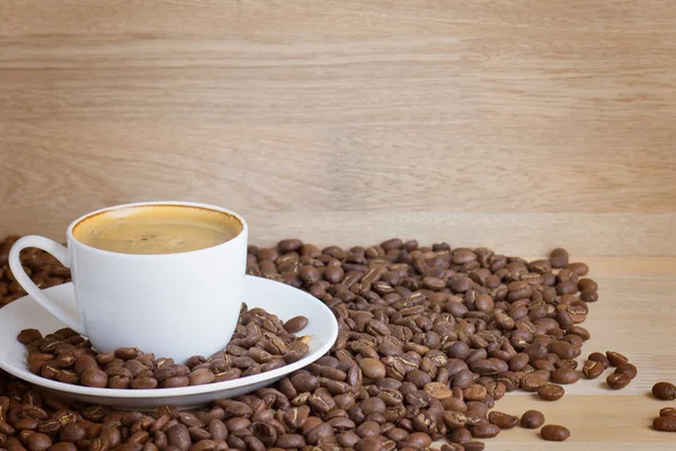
**Question:** What's the grasp width for the cup handle near (33, 286) in centimeters?
**Answer:** Approximately 2.1 cm.

**Question:** How wide does the hand have to open to take the white coffee cup near (149, 292) in centimeters?
**Answer:** Approximately 5.8 cm.

**Question:** If you measured the cup handle near (33, 286) with a tape, what would you get along its longest side in centimeters?
**Answer:** Approximately 4.6 cm.

**Question:** The white coffee cup near (149, 292) — real length in centimeters?
**Answer:** Approximately 8.9 cm.

